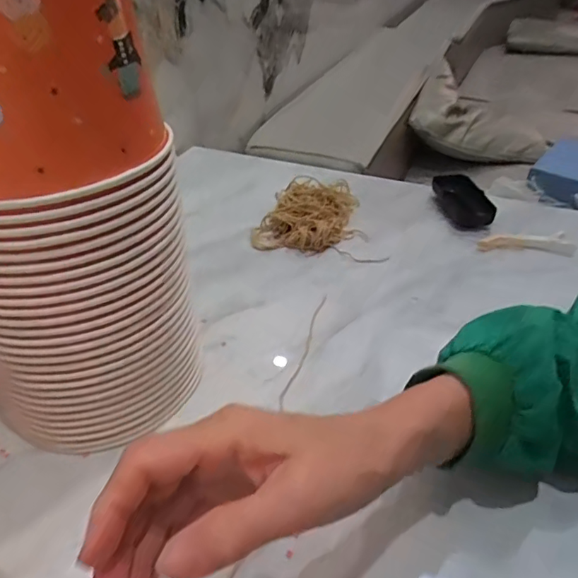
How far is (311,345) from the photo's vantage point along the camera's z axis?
497 mm

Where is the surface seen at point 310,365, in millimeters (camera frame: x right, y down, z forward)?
(19, 68, 478)

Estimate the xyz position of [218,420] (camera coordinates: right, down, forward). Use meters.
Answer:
(-0.032, 0.060, 0.245)

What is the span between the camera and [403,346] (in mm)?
497

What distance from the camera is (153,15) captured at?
2.458 ft

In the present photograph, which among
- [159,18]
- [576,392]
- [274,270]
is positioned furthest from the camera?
[159,18]

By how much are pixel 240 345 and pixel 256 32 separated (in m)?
0.796

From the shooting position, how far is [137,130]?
12.47 inches

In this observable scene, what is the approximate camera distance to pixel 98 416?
1.363 ft

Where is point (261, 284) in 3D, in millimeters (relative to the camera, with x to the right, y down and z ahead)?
(-29, -5, 574)

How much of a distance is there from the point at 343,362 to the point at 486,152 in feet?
3.306

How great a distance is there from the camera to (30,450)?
1.333 feet

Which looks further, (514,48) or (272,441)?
(514,48)

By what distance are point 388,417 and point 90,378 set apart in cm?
24.0

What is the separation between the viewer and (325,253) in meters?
0.622

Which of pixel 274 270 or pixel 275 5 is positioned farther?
pixel 275 5

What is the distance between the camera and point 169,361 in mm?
425

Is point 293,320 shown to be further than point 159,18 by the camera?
No

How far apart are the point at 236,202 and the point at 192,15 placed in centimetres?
32.4

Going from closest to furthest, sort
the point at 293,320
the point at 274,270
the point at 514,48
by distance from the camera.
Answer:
the point at 293,320, the point at 274,270, the point at 514,48

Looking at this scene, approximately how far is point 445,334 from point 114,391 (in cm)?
30.2

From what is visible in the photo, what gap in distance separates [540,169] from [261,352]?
0.885 metres

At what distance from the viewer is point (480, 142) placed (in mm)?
1433
